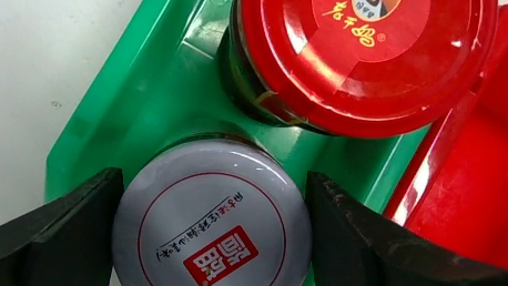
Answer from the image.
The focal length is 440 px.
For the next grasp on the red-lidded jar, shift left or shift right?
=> right
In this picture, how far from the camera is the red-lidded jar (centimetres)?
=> 10.4 cm
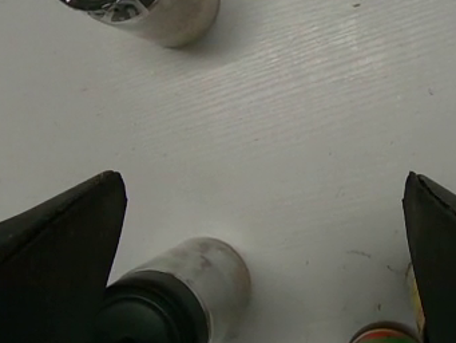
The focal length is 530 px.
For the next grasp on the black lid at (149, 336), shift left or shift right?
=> left
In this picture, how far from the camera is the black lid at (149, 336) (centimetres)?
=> 24.7 cm
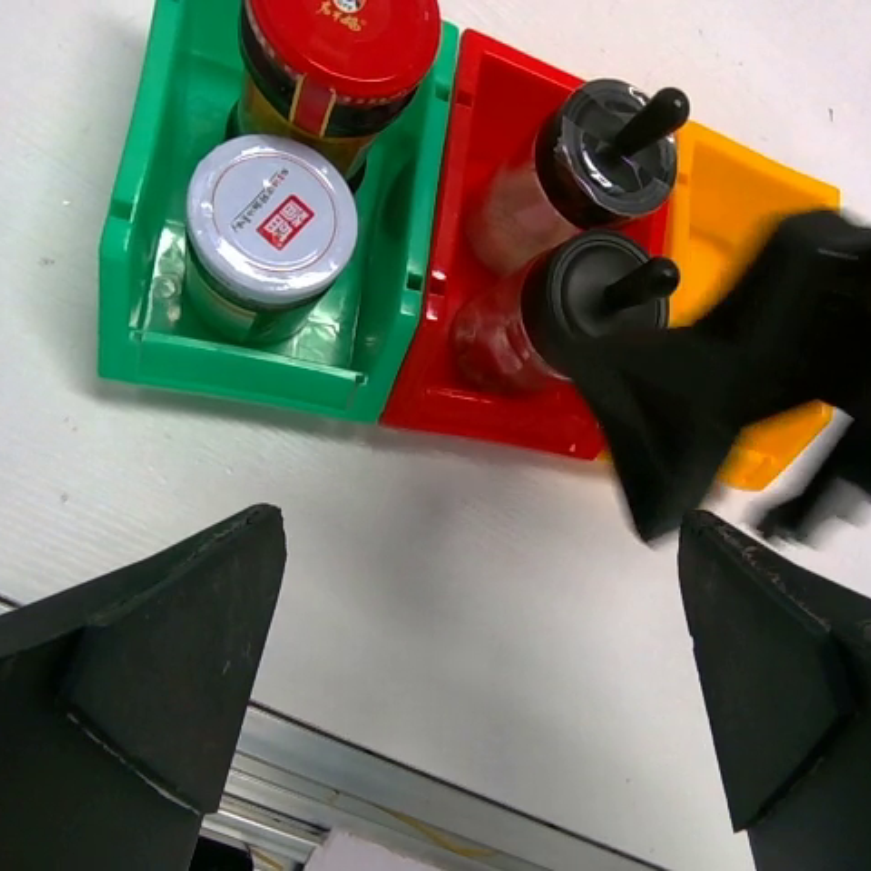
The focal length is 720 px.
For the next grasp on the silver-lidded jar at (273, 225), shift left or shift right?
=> left
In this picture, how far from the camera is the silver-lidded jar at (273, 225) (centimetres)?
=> 25.8 cm
